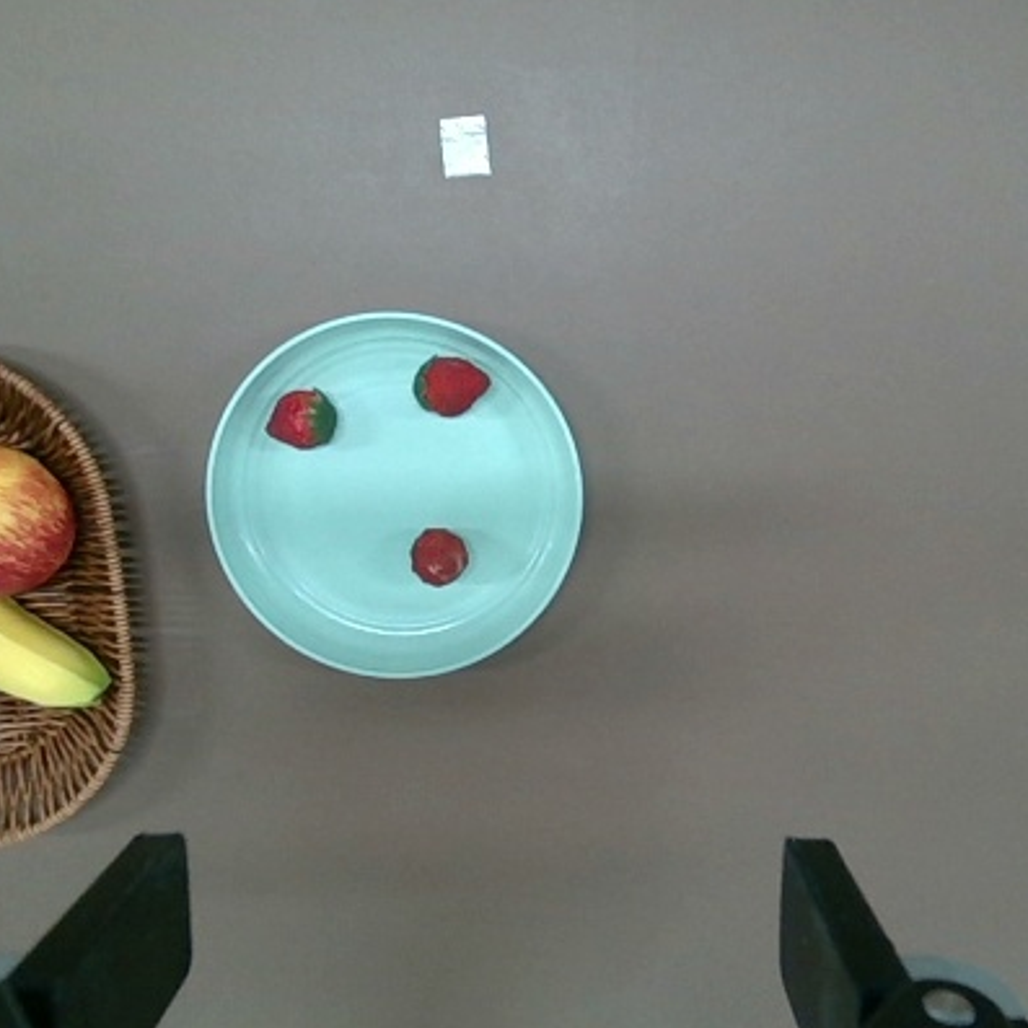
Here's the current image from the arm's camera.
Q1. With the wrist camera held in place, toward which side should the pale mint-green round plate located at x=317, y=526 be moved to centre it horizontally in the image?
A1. right

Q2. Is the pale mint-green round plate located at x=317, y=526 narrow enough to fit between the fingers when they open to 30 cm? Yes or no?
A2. yes

